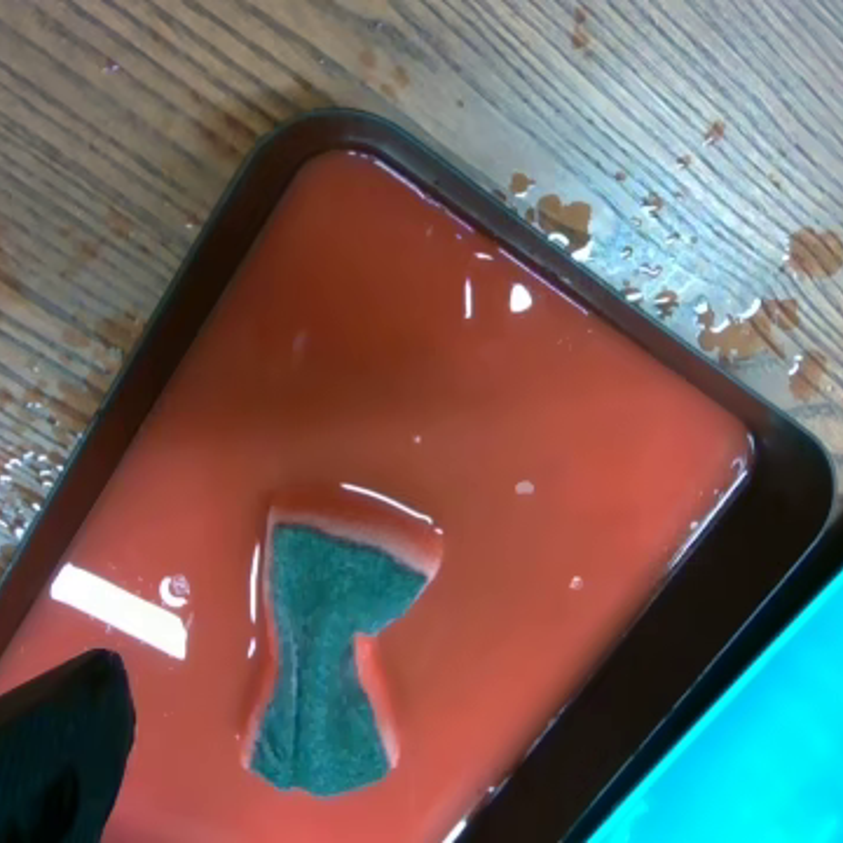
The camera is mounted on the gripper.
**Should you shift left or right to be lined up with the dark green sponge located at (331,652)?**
left

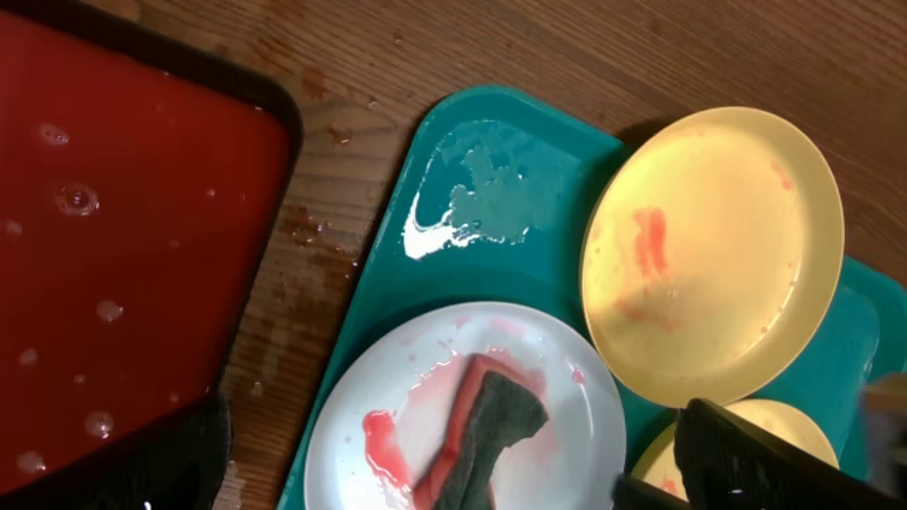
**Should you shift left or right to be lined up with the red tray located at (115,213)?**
left

